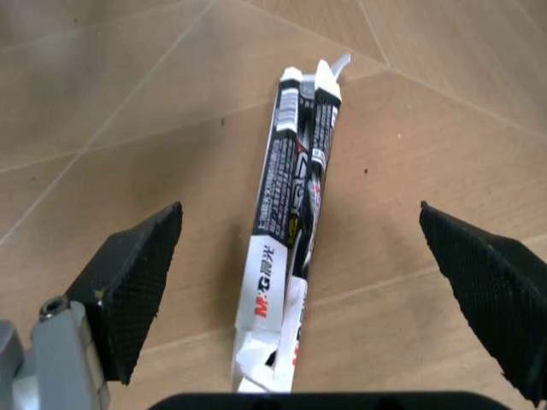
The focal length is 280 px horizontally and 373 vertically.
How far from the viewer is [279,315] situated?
14.2 cm

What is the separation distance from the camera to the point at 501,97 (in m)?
0.22

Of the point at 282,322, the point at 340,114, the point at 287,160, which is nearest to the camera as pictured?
the point at 282,322

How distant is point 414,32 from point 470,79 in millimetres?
61

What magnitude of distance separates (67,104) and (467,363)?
36.6 cm

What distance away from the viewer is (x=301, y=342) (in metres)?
0.17

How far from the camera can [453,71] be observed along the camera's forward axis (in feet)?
0.78

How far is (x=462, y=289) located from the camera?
96 mm

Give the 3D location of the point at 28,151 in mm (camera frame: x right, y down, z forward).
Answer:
(-225, -40, 254)

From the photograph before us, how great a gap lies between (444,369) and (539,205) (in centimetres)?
11.5

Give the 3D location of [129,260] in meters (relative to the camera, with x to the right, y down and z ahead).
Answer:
(-0.042, 0.012, 0.081)

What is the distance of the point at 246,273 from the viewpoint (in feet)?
0.48

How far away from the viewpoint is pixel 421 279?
0.17 meters

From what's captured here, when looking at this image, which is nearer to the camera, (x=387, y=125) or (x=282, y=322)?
(x=282, y=322)

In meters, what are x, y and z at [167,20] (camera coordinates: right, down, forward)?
(-0.115, -0.159, 0.308)

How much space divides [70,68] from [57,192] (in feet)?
0.41

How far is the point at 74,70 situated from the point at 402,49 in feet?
1.10

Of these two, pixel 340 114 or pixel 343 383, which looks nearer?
pixel 343 383

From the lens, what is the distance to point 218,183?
0.719 ft

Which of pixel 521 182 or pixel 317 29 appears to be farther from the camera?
pixel 317 29

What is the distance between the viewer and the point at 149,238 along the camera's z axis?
0.09 m

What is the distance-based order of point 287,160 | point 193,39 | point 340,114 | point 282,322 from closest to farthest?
point 282,322 → point 287,160 → point 340,114 → point 193,39

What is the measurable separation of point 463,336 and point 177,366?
6.88 inches
